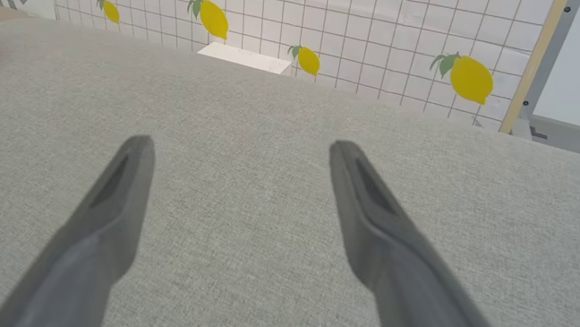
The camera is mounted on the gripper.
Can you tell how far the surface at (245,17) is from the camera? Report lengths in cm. 100.4 centimeters
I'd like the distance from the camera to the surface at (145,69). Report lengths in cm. 46.7 centimeters
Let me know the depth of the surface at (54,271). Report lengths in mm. 71 millimeters
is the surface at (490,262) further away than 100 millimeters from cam yes
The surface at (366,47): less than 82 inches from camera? yes
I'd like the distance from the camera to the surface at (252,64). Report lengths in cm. 99.1 centimeters
